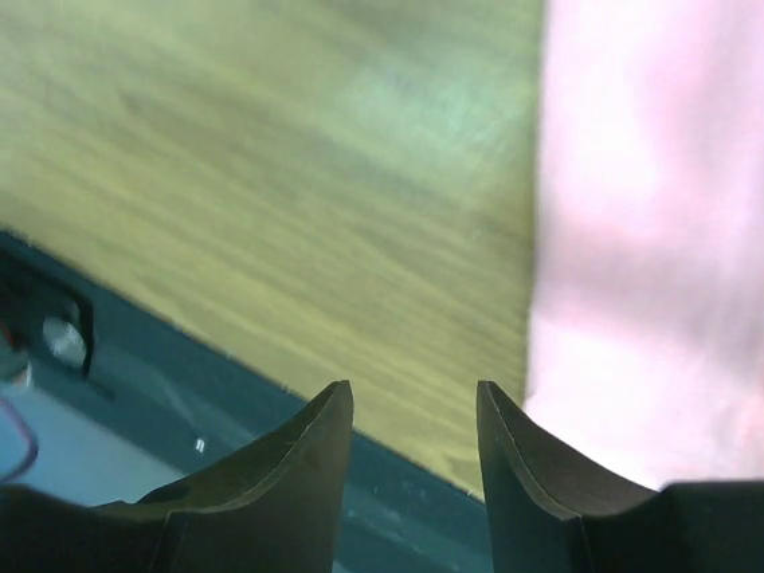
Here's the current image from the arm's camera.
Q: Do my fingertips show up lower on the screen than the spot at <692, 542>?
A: no
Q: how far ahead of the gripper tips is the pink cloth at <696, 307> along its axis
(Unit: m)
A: 0.041
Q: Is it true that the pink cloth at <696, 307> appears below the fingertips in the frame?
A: no
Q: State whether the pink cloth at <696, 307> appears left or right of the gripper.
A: right
